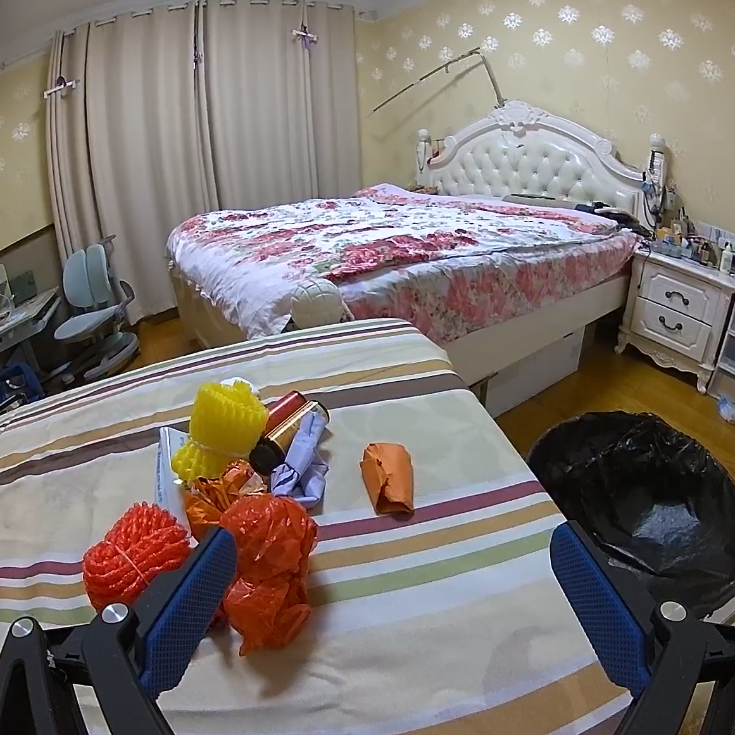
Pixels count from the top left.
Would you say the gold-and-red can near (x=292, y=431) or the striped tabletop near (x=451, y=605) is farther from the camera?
That would be the gold-and-red can.
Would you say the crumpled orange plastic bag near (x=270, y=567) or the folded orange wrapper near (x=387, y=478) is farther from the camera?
That would be the folded orange wrapper.
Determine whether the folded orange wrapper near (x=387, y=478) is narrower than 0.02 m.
No
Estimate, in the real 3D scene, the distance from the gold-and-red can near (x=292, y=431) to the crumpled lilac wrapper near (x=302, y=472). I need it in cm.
It's about 4.2 cm.
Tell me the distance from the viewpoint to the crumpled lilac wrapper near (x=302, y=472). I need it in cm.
Estimated at 24.0 cm.
